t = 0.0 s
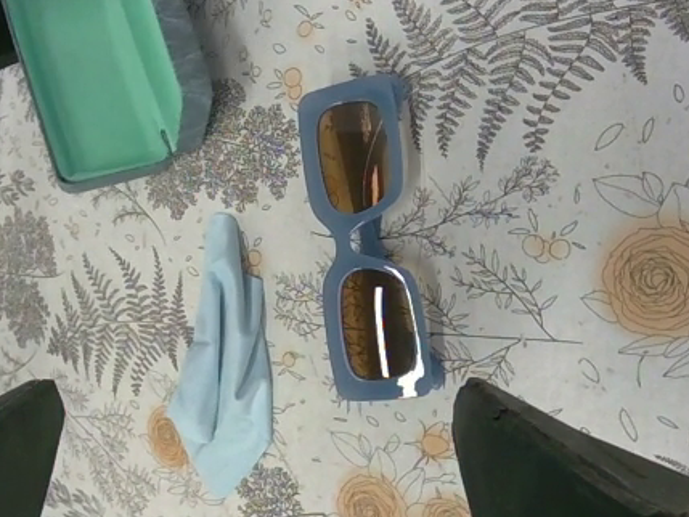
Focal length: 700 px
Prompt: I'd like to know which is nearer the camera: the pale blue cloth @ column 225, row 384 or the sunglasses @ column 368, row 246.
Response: the sunglasses

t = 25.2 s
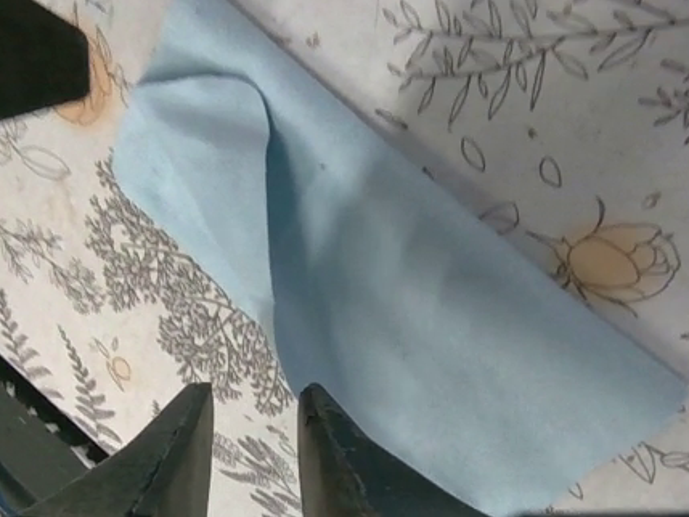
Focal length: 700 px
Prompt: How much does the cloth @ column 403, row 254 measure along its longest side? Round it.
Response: ~14 cm

